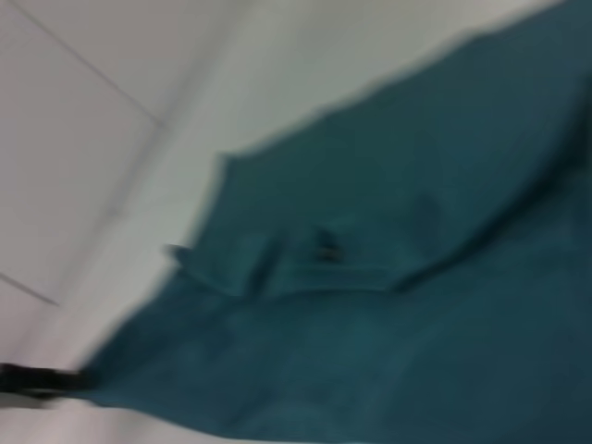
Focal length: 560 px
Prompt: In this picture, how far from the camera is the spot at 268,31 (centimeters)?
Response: 114.3 centimeters

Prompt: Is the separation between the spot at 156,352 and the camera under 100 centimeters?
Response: yes

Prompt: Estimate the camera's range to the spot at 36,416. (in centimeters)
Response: 76.7 centimeters

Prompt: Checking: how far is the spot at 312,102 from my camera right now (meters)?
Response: 0.769 meters

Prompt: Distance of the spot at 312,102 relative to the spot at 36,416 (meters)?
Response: 0.569 meters

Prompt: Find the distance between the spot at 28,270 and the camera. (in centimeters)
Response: 92.5 centimeters

